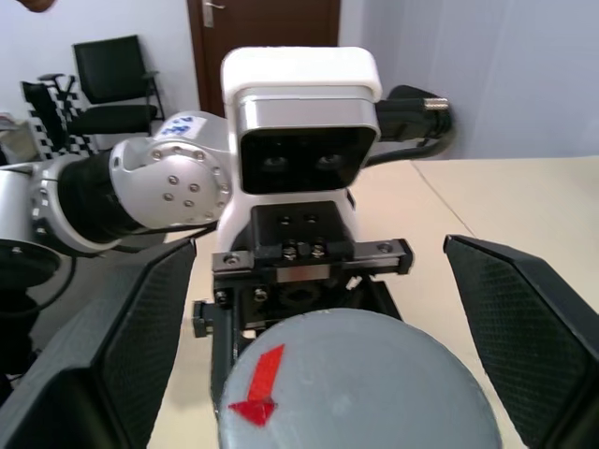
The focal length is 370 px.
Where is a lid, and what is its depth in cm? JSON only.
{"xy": [351, 383], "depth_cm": 6.8}
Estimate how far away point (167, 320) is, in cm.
7.8
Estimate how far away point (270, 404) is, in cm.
6.5
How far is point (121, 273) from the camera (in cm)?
7.3
